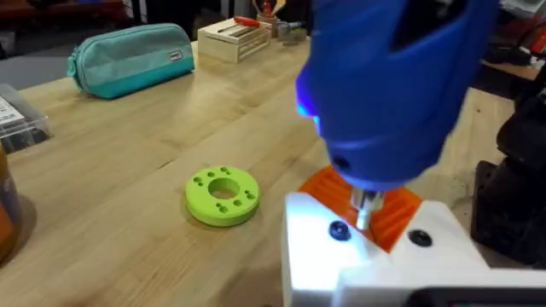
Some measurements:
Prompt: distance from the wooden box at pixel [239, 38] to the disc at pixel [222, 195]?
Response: ~0.447 meters.

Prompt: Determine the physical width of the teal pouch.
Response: ~0.101 meters.

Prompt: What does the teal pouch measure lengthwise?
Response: ~0.222 meters.

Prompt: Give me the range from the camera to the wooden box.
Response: ~0.698 meters.

